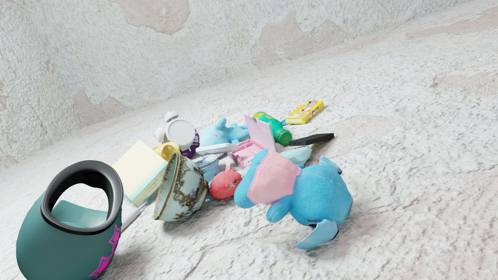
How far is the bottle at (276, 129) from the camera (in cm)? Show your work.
Edges: (257, 112), (288, 144)
Actual span ≈ 14.0 cm
Span in the image = √((288 - 257)² + (144 - 112)²) = 45 px
Focal length ≈ 360 px
Depth = focal length · actual span / span in the image = 360 · 14.0 / 45 = 112.0 cm
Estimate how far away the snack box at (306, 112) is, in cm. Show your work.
Edges: (291, 123), (318, 100)
Actual span ≈ 12.4 cm
Span in the image = √((318 - 291)² + (123 - 100)²) = 35 px
Depth = focal length · actual span / span in the image = 360 · 12.4 / 35 = 127.5 cm
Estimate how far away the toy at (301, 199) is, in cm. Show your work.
Edges: (252, 157), (342, 222)
Actual span ≈ 19.4 cm
Span in the image = √((342 - 252)² + (222 - 157)²) = 111 px
Depth = focal length · actual span / span in the image = 360 · 19.4 / 111 = 62.9 cm
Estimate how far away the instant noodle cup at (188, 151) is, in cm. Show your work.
Edges: (163, 142), (199, 142)
Actual span ≈ 12.8 cm
Span in the image = 199 - 163 = 36 px
Depth = focal length · actual span / span in the image = 360 · 12.8 / 36 = 128.0 cm
